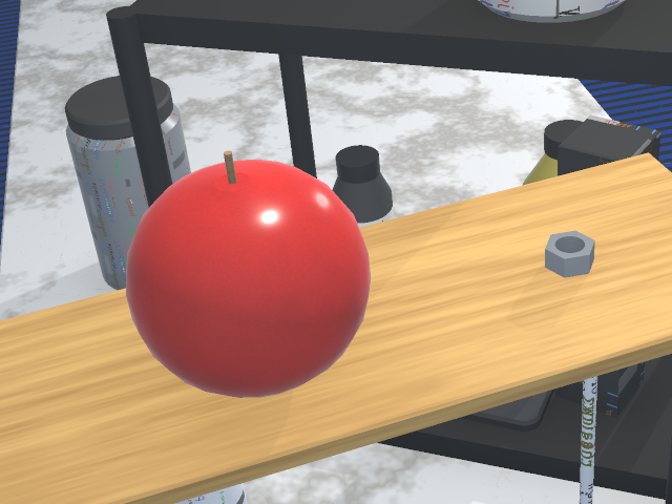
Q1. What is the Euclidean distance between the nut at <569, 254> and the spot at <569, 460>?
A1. It's about 12.0 inches.

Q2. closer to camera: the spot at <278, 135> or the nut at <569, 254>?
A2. Should be the nut at <569, 254>.

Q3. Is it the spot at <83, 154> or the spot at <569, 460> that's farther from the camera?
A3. The spot at <83, 154>, it's more distant.

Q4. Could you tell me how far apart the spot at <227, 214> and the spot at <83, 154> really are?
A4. I'd say 20.0 inches.

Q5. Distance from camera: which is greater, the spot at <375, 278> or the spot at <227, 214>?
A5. The spot at <375, 278>, by depth.

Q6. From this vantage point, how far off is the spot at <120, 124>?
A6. I'd estimate 31.9 inches.

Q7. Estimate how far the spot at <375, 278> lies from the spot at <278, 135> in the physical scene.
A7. My estimate is 26.3 inches.

